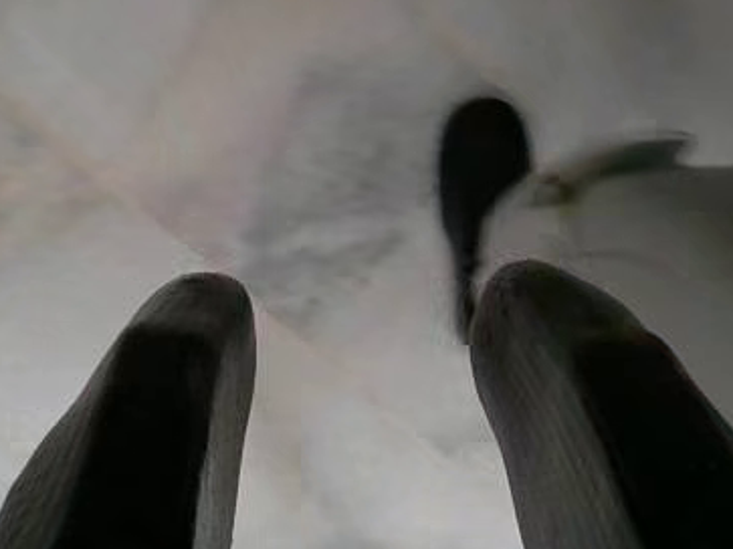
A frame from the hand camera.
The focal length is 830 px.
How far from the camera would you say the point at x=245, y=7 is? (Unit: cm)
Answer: The camera sees the point at x=245, y=7 at a depth of 62.7 cm.
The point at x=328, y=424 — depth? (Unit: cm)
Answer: In camera coordinates, the point at x=328, y=424 has a depth of 67.2 cm.
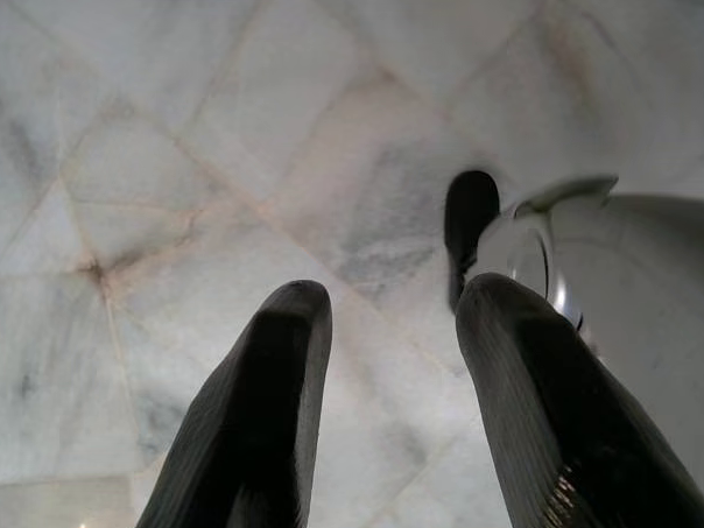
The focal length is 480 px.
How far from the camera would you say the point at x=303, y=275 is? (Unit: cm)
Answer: The camera sees the point at x=303, y=275 at a depth of 65.5 cm.
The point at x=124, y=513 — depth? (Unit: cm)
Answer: In camera coordinates, the point at x=124, y=513 has a depth of 72.8 cm.
